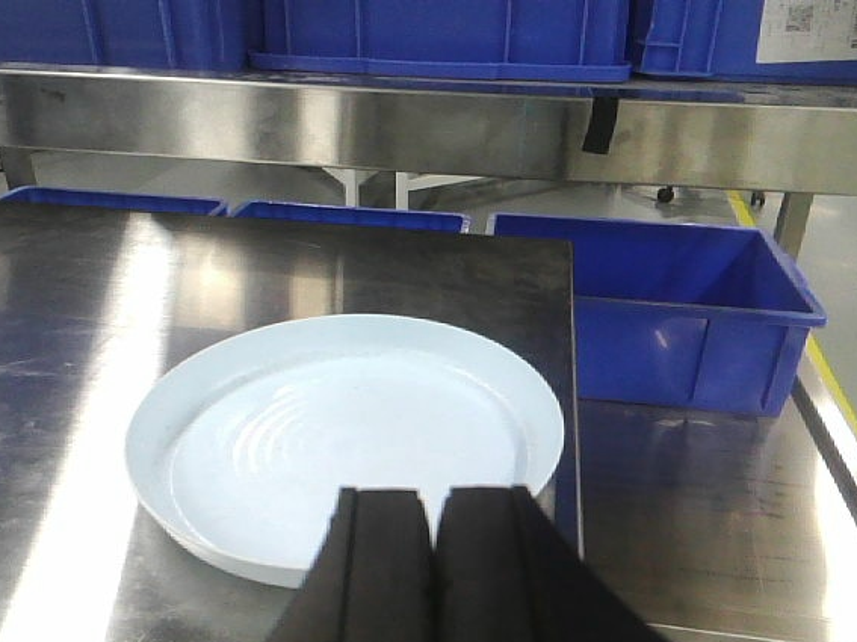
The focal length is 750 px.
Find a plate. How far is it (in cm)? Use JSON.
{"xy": [293, 411], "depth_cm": 36.0}
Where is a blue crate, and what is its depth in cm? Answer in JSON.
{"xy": [696, 316], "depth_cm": 103.8}
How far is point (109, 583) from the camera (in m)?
0.270
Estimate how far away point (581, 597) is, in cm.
8.6
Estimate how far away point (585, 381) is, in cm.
112.3
